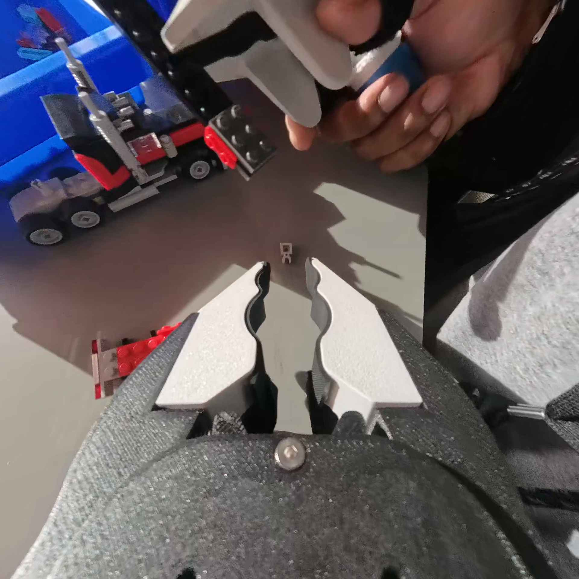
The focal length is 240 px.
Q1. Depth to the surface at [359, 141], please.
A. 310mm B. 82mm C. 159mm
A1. C.

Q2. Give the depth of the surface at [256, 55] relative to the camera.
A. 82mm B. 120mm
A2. B.

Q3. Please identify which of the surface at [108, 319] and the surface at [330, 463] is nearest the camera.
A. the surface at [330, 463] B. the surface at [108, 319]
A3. A.

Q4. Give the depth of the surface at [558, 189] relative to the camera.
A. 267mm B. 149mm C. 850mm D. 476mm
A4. B.

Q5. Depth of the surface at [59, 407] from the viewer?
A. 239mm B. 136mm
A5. B.

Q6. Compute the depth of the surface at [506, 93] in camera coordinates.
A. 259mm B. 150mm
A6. B.

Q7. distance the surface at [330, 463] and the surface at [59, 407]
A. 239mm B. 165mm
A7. B.

